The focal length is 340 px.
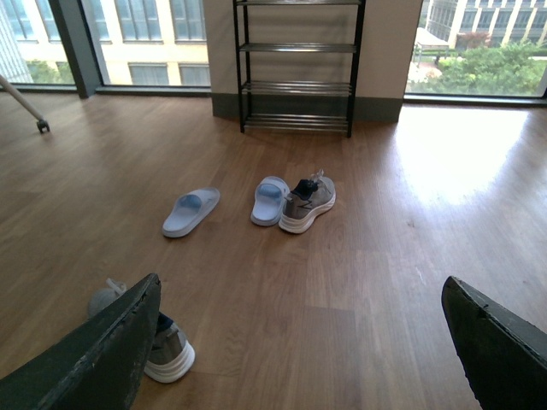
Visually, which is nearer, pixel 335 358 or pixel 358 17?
pixel 335 358

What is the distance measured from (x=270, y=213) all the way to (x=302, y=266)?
201mm

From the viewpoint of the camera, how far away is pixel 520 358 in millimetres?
72

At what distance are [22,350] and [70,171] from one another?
2.636 ft

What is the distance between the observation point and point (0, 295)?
757 mm

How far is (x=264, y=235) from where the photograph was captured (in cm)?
93.7

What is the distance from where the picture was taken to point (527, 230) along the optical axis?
0.955 metres

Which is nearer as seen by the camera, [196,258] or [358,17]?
[196,258]

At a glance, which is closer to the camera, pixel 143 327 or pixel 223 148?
pixel 143 327

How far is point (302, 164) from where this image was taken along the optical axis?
1322 mm

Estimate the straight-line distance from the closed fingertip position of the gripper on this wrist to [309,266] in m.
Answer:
0.746

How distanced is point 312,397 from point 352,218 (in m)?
0.550

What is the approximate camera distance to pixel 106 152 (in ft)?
4.627

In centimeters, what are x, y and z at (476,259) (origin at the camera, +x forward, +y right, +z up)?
(84.9, 51.0, -12.6)

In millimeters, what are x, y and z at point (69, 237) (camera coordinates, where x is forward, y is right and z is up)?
(935, -565, -77)

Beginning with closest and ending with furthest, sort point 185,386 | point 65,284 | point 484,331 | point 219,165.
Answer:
point 484,331 → point 185,386 → point 65,284 → point 219,165

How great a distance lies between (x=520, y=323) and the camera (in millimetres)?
78

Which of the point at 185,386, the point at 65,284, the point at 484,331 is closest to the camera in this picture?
the point at 484,331

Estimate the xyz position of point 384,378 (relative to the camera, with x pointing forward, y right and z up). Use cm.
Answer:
(59.6, 19.5, -30.0)

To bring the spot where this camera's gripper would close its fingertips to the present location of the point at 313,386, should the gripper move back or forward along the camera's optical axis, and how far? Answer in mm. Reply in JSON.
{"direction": "forward", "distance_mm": 486}

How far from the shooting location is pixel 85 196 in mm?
1118

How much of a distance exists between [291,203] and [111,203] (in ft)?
1.917

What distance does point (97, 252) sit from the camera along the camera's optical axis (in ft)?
2.894

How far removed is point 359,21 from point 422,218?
92.2cm

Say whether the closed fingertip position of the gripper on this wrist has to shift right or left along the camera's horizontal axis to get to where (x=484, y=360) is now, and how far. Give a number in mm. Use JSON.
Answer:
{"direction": "right", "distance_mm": 43}

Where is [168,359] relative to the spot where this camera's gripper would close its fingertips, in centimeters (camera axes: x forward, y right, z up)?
(46.0, -18.2, -22.6)

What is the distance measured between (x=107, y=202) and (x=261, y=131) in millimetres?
800
